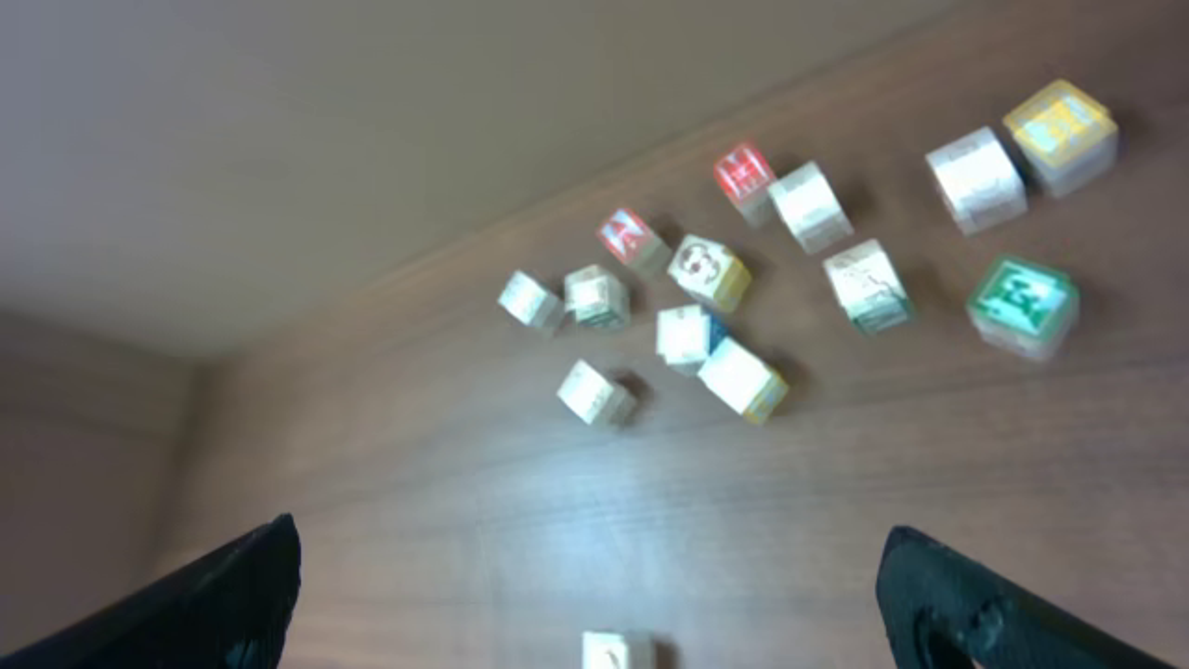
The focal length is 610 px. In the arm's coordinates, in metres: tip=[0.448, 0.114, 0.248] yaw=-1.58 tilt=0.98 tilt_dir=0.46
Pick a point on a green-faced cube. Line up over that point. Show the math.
Green-faced cube: at (597, 290)
Spot straight below the gripper: (887, 581)
Error right in the image ≈ -0.154 m
Error up in the image ≈ 0.191 m
Image right, in the arm's axes = (cos(yaw), sin(yaw)) = (cos(-1.58), sin(-1.58)) = (-0.009, -1.000)
Image up, in the arm's axes = (-sin(yaw), cos(yaw)) = (1.000, -0.009)
Move = error right × image right + error up × image up = -0.154 × (-0.009, -1.000) + 0.191 × (1.000, -0.009) = (0.192, 0.152) m
New position = tip + move = (0.448, 0.114) + (0.192, 0.152) = (0.640, 0.266) m
Length of the move = √(0.192² + 0.152²) = 0.245 m
Already lined up (within 0.02 m)? 0.245 ≥ 0.02, so no
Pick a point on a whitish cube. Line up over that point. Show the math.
Whitish cube: at (874, 298)
Spot straight below the gripper: (887, 581)
Error right in the image ≈ 0.021 m (as if seen from straight overhead; perspective puts the point's pixel left of the landing spot)
Error up in the image ≈ 0.136 m
Image right, in the arm's axes = (cos(yaw), sin(yaw)) = (cos(-1.58), sin(-1.58)) = (-0.009, -1.000)
Image up, in the arm's axes = (-sin(yaw), cos(yaw)) = (1.000, -0.009)
Move = error right × image right + error up × image up = 0.021 × (-0.009, -1.000) + 0.136 × (1.000, -0.009) = (0.136, -0.022) m
New position = tip + move = (0.448, 0.114) + (0.136, -0.022) = (0.584, 0.092) m
Length of the move = √(0.136² + (-0.022)²) = 0.138 m
Already lined up (within 0.02 m)? 0.138 ≥ 0.02, so no
